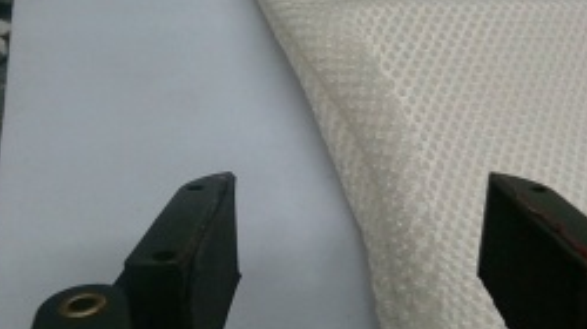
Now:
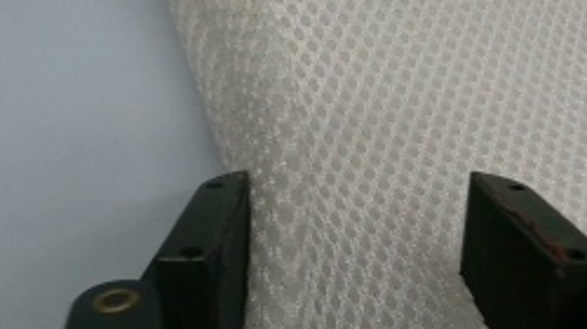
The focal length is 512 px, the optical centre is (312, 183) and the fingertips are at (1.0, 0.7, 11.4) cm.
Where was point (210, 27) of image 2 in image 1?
[341, 108]
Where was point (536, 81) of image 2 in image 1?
out of view
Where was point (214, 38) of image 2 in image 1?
[345, 116]
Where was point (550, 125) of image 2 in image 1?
out of view
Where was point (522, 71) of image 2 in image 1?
[582, 160]
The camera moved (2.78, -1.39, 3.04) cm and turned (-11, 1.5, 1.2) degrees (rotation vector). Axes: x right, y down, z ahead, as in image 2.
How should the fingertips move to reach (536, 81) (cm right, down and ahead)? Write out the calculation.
Match in image 1: out of view, so can't triangulate
Estimated depth ≈ 13.5 cm
Right of the camera = (x - centre x) * depth / focal length = (536 - 312) * 13.5 / 512 = 5.9 cm
Down from the camera = (y - centre y) * depth / focal length = (81 - 183) * 13.5 / 512 = -2.7 cm
Offset = (right, down, depth) - fingertips = (5.9, -2.7, 13.5) - (1.0, 0.7, 11.4) = (4.9, -3.4, 2.1) cm
If I closed now, would that point be between the fingertips? no
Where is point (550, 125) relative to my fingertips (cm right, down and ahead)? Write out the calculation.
Match in image 1: out of view, so can't triangulate
Estimated depth ≈ 12.7 cm
Right of the camera = (x - centre x) * depth / focal length = (550 - 312) * 12.7 / 512 = 5.9 cm
Down from the camera = (y - centre y) * depth / focal length = (125 - 183) * 12.7 / 512 = -1.4 cm
Offset = (right, down, depth) - fingertips = (5.9, -1.4, 12.7) - (1.0, 0.7, 11.4) = (4.9, -2.1, 1.3) cm
If I closed now, would that point be between the fingertips? no
